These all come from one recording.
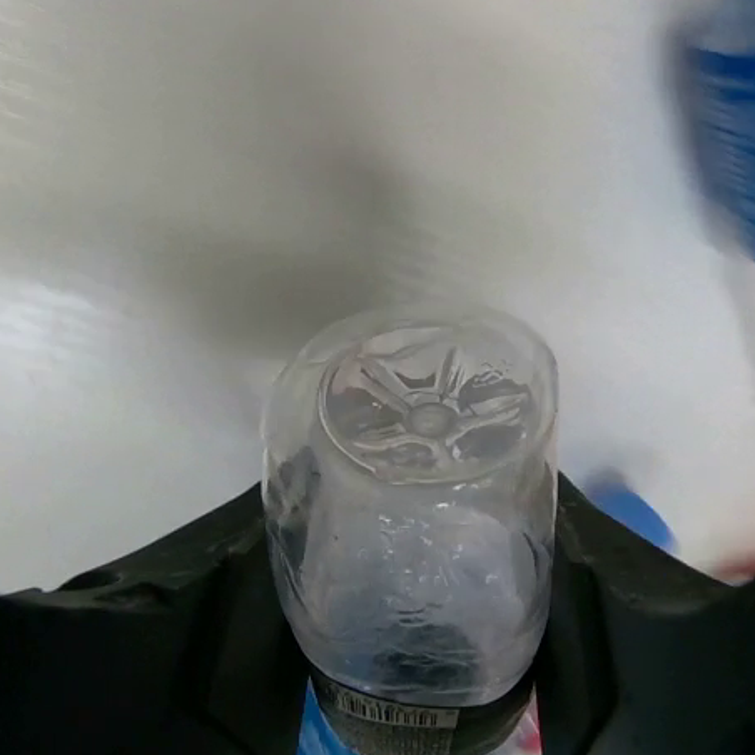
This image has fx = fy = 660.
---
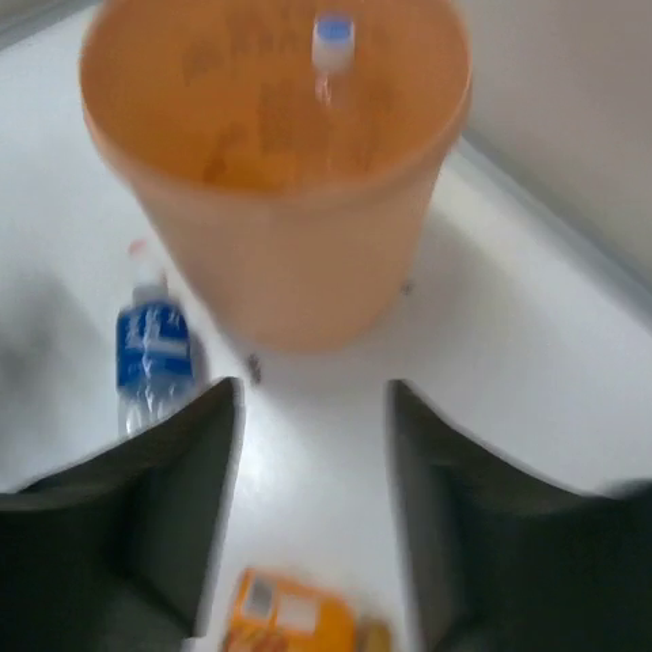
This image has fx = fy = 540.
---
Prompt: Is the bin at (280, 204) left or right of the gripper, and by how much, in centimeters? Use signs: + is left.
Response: 2.2

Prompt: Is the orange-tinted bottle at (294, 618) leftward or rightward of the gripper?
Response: left

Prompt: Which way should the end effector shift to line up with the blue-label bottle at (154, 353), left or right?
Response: left

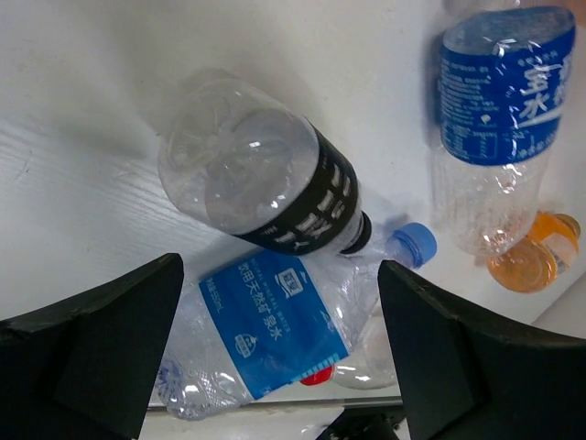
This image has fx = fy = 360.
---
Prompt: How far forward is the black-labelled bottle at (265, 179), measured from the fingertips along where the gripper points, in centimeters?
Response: 1.6

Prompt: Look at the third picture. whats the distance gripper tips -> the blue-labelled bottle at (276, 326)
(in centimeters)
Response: 7.5

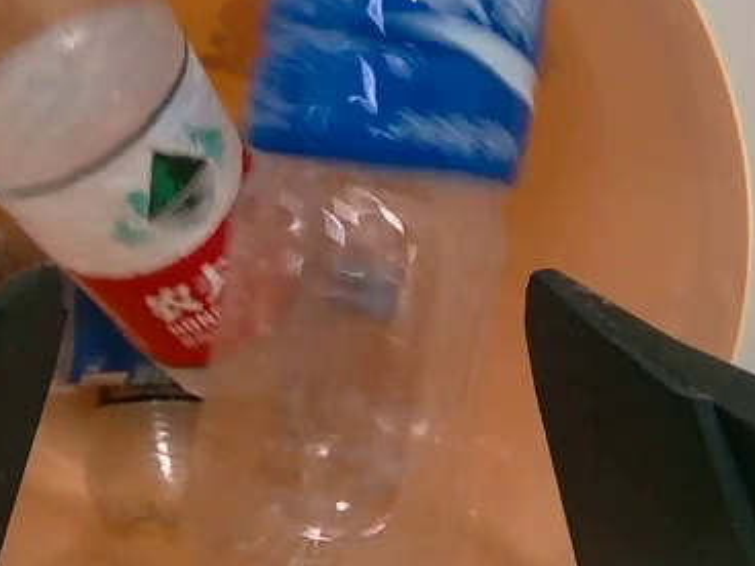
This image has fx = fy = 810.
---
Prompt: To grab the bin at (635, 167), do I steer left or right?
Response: right

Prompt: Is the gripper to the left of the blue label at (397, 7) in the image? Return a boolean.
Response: True

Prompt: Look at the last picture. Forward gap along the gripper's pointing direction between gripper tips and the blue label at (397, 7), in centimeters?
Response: 4.5

